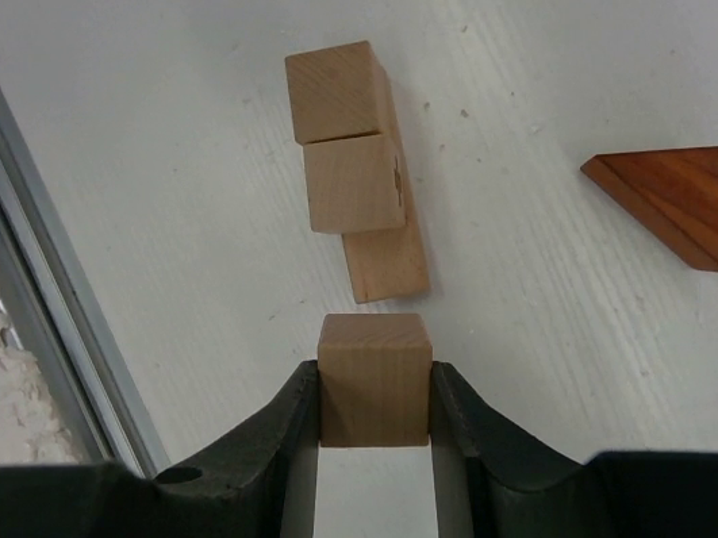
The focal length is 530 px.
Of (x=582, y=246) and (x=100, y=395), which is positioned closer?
(x=582, y=246)

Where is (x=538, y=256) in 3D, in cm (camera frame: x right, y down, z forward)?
(7.1, -0.5, 20.8)

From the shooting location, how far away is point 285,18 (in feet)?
0.745

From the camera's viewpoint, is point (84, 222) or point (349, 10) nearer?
point (349, 10)

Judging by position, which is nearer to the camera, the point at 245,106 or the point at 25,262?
the point at 245,106

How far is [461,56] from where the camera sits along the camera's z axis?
21.3 centimetres

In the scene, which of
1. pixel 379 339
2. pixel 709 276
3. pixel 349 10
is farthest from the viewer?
pixel 349 10

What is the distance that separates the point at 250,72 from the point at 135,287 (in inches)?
4.25

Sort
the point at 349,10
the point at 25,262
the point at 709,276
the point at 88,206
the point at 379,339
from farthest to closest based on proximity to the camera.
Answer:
the point at 25,262
the point at 88,206
the point at 349,10
the point at 709,276
the point at 379,339

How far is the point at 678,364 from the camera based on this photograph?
19.8 cm

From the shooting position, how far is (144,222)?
244mm

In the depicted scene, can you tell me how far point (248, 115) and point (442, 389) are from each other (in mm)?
162

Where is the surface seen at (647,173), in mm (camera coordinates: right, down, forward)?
(96, -32, 174)

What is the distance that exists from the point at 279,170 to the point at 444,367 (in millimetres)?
130

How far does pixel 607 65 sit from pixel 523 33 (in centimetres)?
3.4

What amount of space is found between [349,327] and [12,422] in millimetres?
200

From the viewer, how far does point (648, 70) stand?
198 mm

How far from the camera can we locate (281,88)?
0.749 feet

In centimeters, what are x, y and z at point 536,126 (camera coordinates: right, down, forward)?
(6.9, -5.6, 20.7)

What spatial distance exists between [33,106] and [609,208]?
256mm

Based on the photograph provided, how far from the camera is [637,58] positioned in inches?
7.83

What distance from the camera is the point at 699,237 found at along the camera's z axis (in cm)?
17.1

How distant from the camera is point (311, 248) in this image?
0.747 ft
